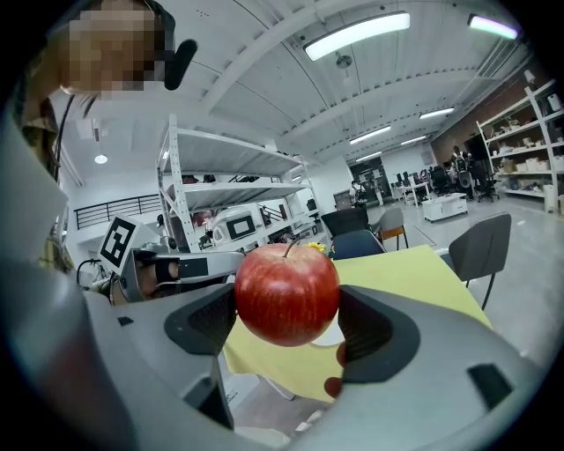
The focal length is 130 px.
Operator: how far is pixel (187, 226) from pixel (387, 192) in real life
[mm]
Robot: Roughly 6184 mm.
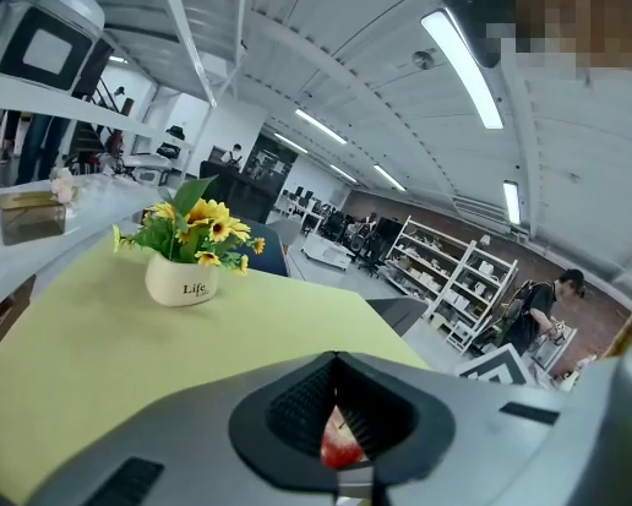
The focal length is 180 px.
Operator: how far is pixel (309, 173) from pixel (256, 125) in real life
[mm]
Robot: Roughly 1961 mm.
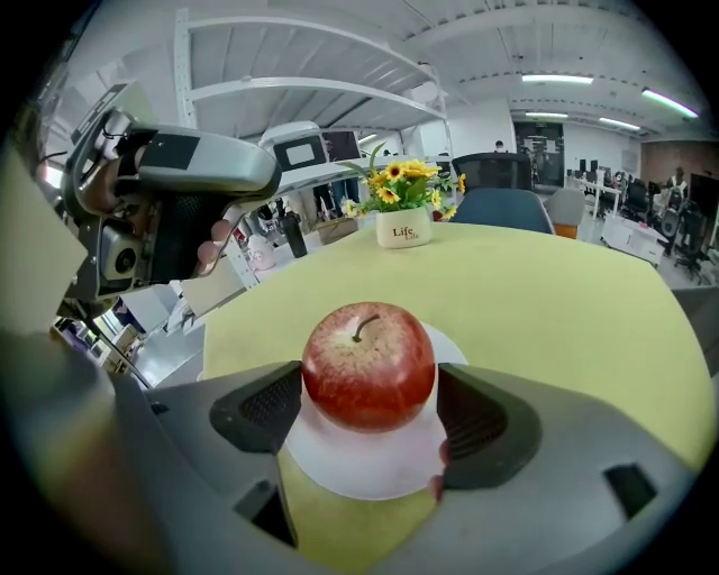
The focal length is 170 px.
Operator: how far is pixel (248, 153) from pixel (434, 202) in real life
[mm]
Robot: Roughly 275 mm.
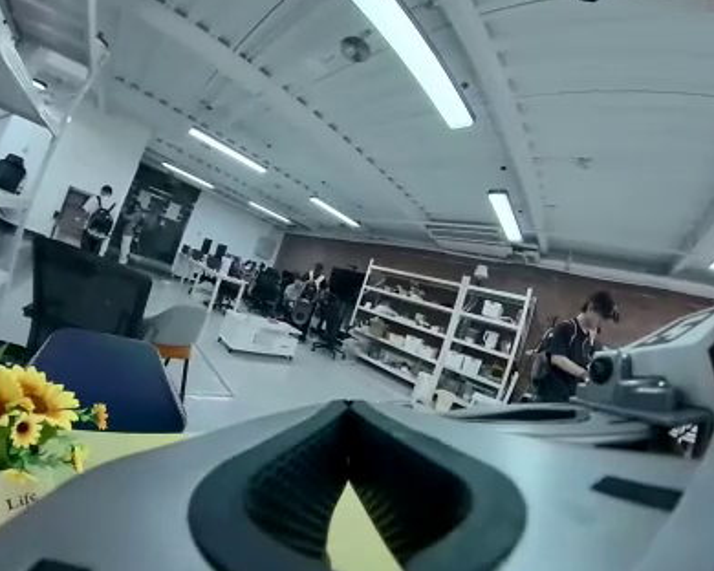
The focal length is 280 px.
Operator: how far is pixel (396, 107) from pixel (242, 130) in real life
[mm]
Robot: Roughly 2388 mm.
